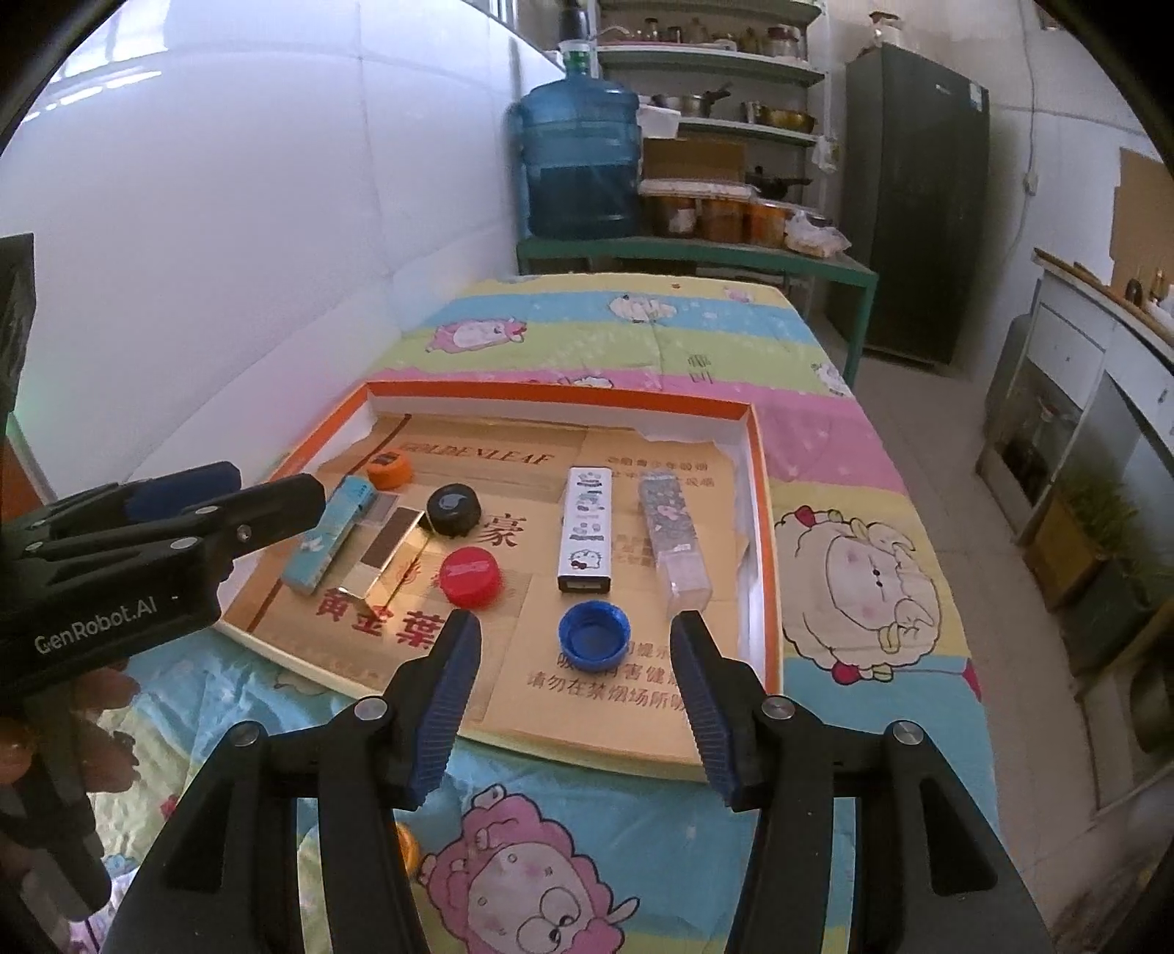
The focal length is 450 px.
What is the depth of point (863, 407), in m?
1.329
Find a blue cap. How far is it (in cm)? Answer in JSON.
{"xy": [593, 630], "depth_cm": 19.3}
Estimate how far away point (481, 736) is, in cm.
14.9
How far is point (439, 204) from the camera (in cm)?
54.2
